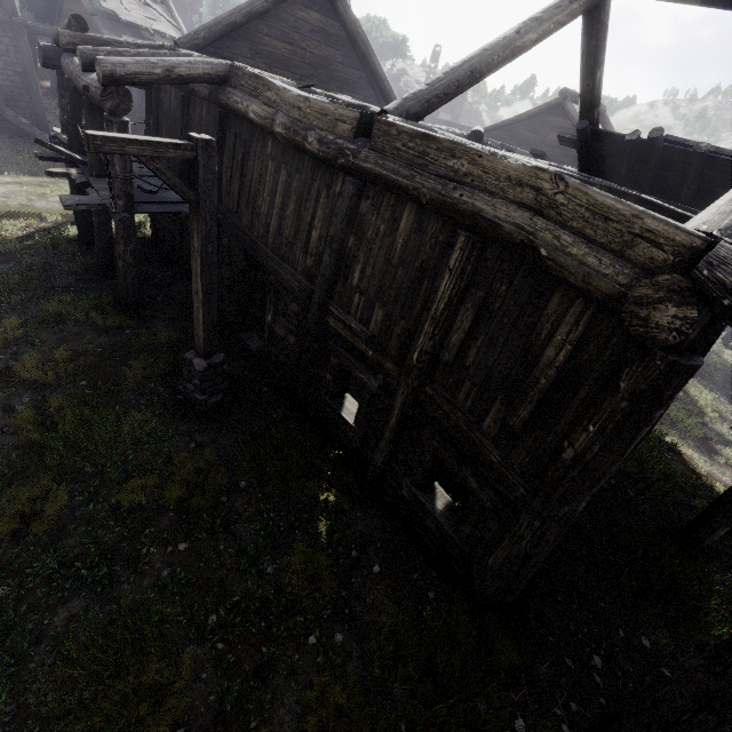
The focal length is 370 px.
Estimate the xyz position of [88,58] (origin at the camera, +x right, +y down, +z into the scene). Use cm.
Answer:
(-598, -662, 789)

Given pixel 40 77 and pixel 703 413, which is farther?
pixel 40 77

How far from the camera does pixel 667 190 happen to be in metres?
9.40

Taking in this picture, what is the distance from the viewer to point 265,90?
23.0 feet

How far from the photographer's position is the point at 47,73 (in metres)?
25.4

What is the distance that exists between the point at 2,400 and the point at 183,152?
560 centimetres

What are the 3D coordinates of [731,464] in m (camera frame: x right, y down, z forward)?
(15.05, 4.07, 15.07)

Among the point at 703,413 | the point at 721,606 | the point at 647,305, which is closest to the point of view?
the point at 647,305

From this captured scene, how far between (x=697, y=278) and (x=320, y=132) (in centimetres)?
560

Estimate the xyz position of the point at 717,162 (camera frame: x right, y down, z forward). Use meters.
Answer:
(7.53, -4.34, 7.83)

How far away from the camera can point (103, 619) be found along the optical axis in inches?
168

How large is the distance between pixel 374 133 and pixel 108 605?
715 cm

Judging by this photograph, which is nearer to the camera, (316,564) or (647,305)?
(647,305)

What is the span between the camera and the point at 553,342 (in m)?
3.95

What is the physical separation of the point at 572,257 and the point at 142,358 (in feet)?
27.3

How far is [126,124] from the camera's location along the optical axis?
7.23 m

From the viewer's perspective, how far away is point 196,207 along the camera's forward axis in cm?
532

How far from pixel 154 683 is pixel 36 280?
10470 millimetres

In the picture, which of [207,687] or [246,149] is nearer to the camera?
[207,687]

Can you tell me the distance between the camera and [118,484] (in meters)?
5.77

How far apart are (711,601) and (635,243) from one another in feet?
22.2

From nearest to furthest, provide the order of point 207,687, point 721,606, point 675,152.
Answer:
1. point 207,687
2. point 721,606
3. point 675,152

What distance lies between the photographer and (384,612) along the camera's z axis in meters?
5.13
